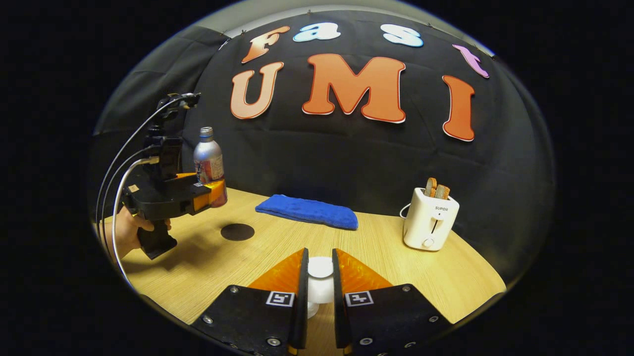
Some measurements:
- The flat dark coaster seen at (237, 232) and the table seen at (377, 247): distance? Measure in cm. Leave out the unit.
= 40.2
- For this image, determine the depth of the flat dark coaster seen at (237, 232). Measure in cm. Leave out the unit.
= 39.7
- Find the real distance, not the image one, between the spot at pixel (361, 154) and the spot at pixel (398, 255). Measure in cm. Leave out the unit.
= 41.6
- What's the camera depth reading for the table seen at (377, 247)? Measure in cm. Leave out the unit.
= 38.9
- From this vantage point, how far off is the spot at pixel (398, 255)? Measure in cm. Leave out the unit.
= 33.7
